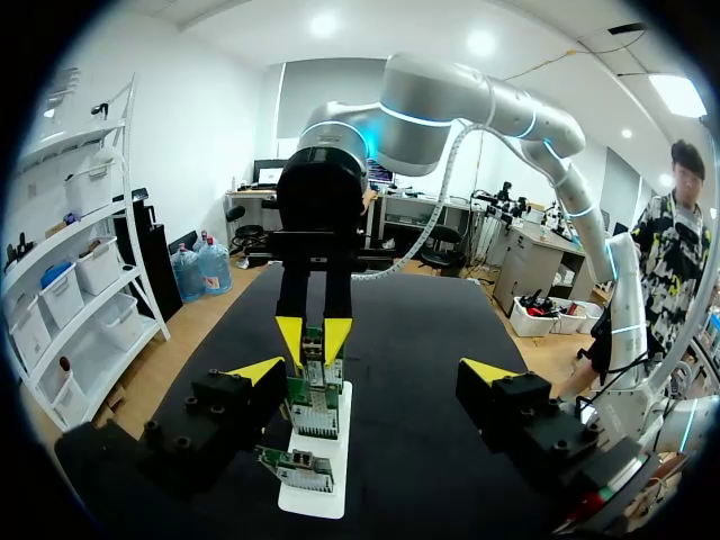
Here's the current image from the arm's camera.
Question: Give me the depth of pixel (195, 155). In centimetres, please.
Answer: 162.8

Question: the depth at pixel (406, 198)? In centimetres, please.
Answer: 240.6

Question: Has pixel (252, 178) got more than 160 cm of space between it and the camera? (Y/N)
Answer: Y

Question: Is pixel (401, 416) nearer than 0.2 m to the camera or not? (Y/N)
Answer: N

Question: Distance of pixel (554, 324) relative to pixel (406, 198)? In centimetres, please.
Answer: 192.2

